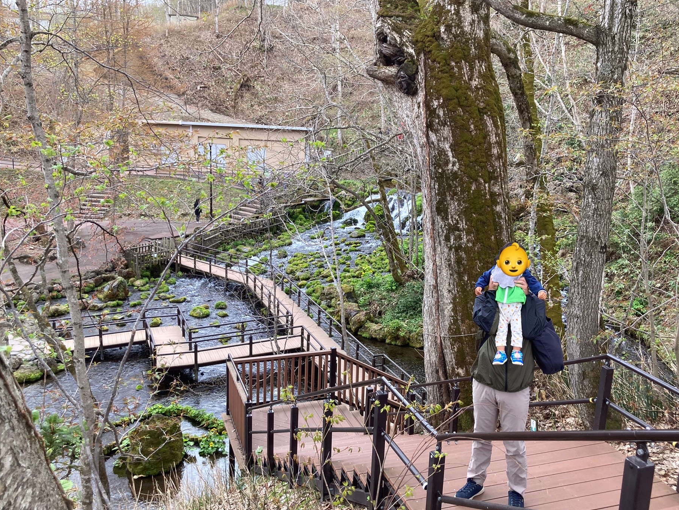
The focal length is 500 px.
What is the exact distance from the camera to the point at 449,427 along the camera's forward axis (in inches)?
211

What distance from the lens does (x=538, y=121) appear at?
966cm

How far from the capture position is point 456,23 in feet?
17.8

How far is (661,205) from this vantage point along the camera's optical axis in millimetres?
13392

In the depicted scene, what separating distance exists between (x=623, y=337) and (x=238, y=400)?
6.40 meters

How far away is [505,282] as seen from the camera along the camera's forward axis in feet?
11.0

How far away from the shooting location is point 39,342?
10384mm

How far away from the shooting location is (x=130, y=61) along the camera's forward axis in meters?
31.7

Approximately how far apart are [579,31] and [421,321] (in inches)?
451

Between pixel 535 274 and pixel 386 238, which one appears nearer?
pixel 535 274

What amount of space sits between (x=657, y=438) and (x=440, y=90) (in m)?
4.29

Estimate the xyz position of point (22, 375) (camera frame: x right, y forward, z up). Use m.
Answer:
(-7.84, 12.46, -2.98)

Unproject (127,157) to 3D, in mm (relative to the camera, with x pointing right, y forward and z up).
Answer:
(-4286, 10202, 1969)

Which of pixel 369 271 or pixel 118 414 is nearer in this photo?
pixel 118 414

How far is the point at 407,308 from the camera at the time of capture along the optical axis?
649 inches

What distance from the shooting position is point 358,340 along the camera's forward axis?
51.5ft

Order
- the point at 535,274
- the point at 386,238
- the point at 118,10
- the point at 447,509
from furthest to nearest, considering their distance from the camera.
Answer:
the point at 118,10, the point at 386,238, the point at 535,274, the point at 447,509

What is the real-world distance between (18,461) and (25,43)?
4.82 metres

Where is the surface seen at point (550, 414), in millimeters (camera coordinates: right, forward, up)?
(2625, 6136, -1986)

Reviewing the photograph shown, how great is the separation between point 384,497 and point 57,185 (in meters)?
4.83

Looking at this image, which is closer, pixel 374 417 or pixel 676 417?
pixel 374 417

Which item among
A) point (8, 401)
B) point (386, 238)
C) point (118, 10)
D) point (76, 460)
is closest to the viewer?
point (8, 401)

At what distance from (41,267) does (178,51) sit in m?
38.1
